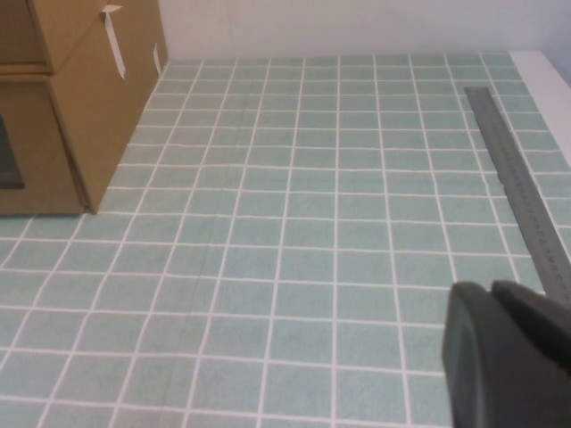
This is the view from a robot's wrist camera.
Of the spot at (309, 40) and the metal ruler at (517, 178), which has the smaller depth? metal ruler at (517, 178)
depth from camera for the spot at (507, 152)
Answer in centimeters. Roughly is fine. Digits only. 57
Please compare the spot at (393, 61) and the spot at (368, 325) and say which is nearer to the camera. spot at (368, 325)
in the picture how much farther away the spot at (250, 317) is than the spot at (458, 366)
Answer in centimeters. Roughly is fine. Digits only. 33
